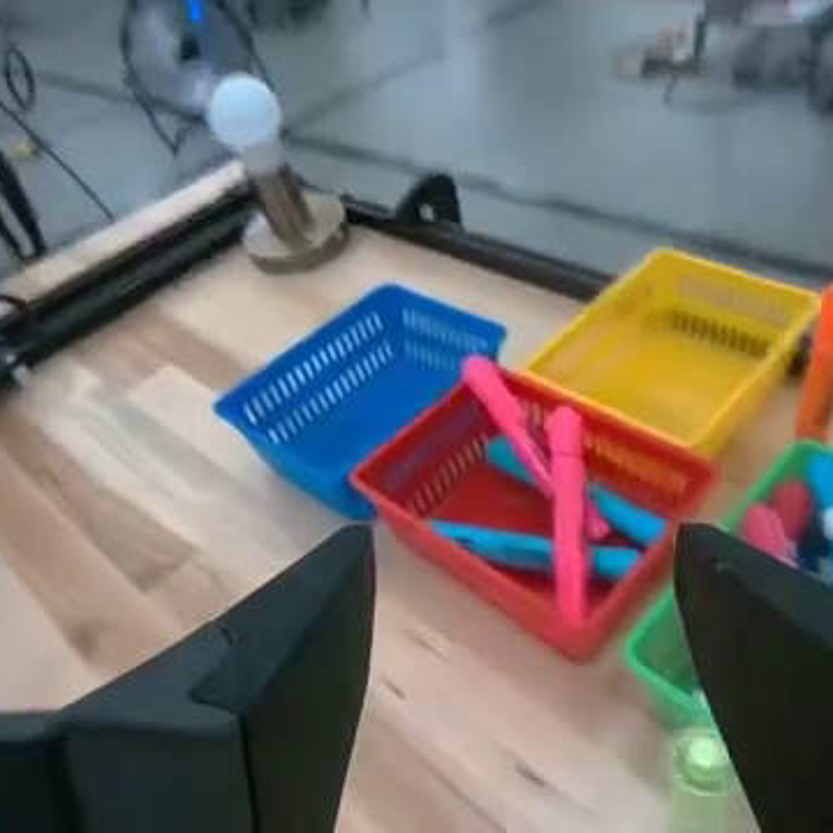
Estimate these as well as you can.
If the camera image were accidentally flipped horizontally twice, which side of the gripper would the pink marker at [568, 443] be on, left or right?
A: right
B: left
-> A
Does hugging the left side of the frame give less or more clearance from the pink marker at [568, 443] than hugging the right side?
A: more
B: less
-> A
